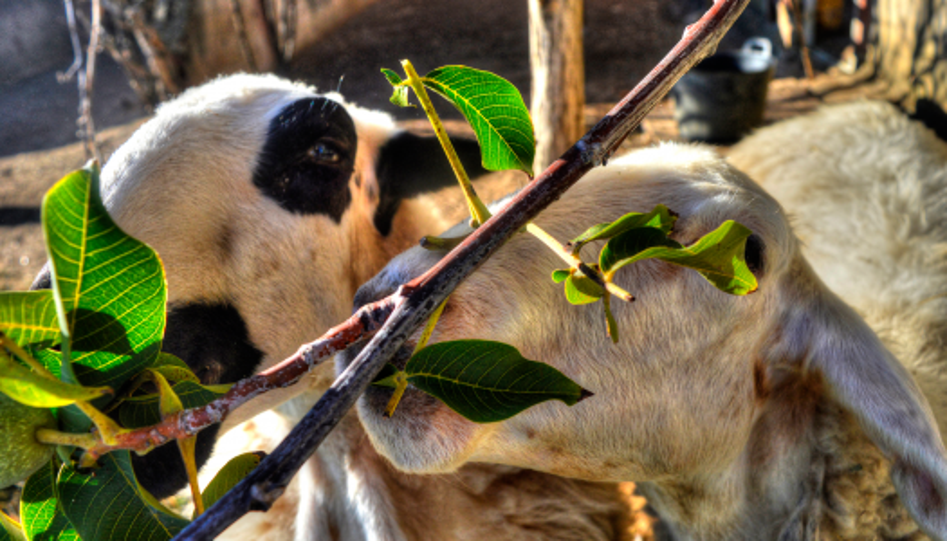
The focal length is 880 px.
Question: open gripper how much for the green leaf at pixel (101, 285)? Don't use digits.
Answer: five centimetres

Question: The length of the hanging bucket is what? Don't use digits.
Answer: thirty centimetres

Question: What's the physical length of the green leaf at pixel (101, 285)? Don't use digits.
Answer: ten centimetres

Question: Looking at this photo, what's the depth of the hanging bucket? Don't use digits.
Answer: two hundred five centimetres

